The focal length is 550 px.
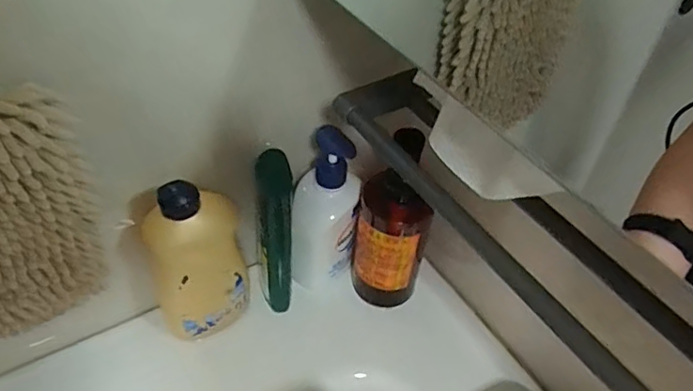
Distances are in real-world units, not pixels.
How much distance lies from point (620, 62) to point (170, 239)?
0.77 metres

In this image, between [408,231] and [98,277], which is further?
[408,231]

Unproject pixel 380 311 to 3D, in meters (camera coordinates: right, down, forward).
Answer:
(0.038, 0.130, 0.616)

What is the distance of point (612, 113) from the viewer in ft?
3.09

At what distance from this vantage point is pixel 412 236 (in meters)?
0.53

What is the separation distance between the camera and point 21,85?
336 mm

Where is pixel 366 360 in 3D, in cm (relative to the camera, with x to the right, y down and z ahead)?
(2.1, 17.5, 58.3)

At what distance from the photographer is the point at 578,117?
3.064 ft

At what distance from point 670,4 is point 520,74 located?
16.31 inches

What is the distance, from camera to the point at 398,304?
2.030 ft

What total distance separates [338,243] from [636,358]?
0.951 ft

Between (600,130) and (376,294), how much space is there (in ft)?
1.92

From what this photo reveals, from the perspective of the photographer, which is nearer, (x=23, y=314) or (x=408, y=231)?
(x=23, y=314)

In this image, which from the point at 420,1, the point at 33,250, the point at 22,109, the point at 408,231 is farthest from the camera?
the point at 420,1

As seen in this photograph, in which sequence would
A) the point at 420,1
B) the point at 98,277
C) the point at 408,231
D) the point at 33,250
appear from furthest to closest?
the point at 420,1
the point at 408,231
the point at 98,277
the point at 33,250

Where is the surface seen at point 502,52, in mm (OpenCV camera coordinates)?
(157, -144, 550)

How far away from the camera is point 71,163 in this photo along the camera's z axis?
14.43 inches

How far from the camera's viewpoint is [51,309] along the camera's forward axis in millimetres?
437

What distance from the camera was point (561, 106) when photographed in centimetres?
91.4

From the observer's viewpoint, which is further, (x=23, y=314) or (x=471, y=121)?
(x=23, y=314)

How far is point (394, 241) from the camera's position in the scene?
0.53 metres

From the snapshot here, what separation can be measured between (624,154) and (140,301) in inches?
35.23

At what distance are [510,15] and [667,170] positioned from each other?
232 millimetres
